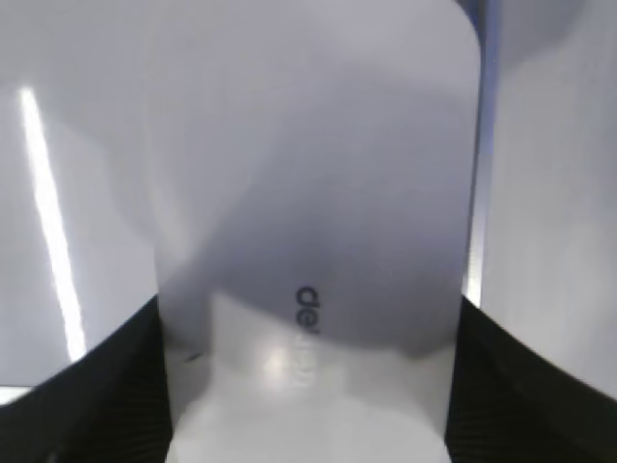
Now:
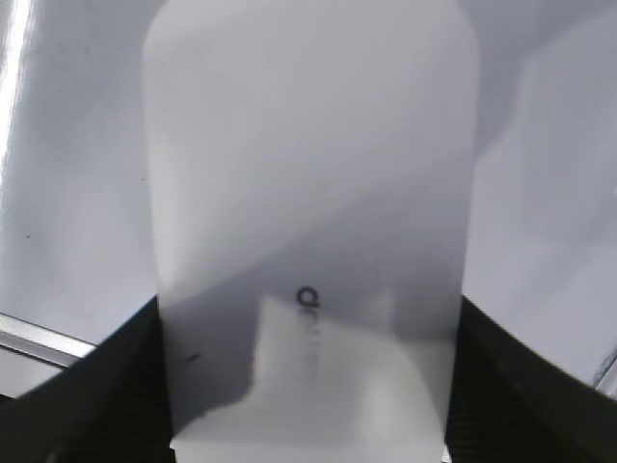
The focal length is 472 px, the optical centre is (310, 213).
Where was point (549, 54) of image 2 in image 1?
out of view
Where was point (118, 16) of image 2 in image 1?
out of view
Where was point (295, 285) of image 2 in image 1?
moved
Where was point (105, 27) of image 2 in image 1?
out of view
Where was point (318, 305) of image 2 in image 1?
moved
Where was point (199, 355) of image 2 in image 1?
moved
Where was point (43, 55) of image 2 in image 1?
out of view
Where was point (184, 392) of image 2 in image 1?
moved
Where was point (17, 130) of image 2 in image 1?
out of view
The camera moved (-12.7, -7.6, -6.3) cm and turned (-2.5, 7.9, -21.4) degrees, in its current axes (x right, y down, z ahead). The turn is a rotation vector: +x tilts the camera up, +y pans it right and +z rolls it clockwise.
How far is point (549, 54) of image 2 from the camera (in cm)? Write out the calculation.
Same point in image 1: out of view, so can't triangulate
Depth by eye ≈ 18.6 cm
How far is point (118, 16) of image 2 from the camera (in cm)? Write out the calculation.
Same point in image 1: out of view, so can't triangulate
Depth by eye ≈ 18.9 cm
